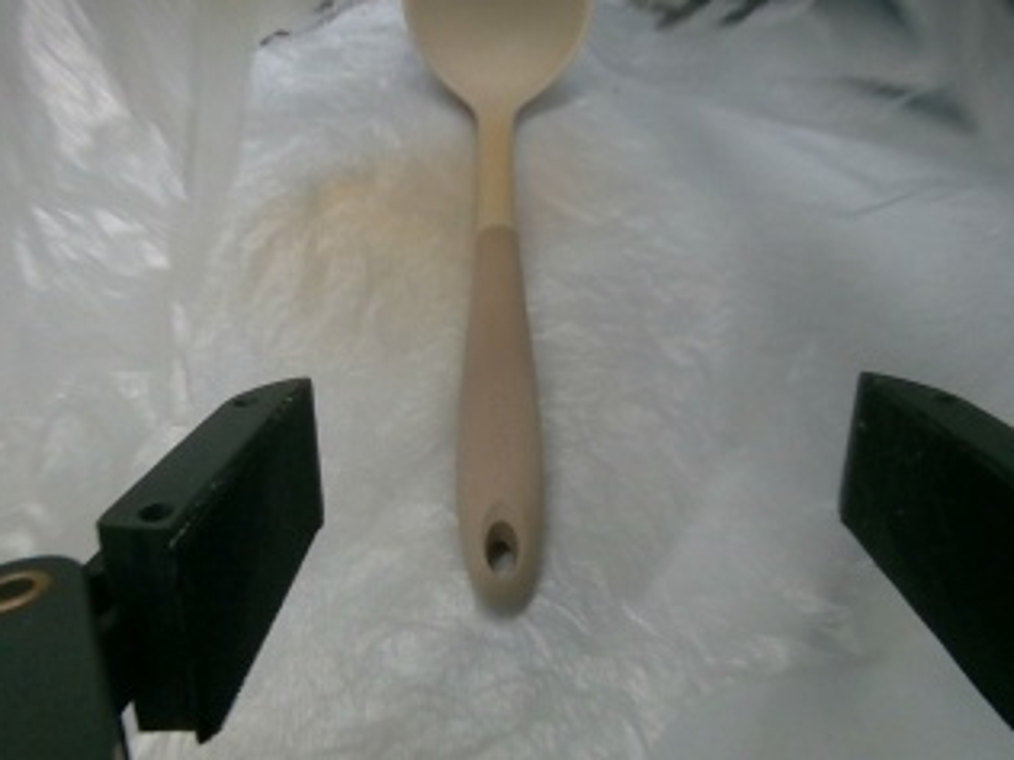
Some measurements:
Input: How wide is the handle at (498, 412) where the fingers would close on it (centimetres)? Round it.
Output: approx. 2 cm
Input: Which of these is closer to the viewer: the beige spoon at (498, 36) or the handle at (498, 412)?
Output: the handle
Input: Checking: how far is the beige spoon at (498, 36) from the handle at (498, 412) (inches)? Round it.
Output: approx. 8 in
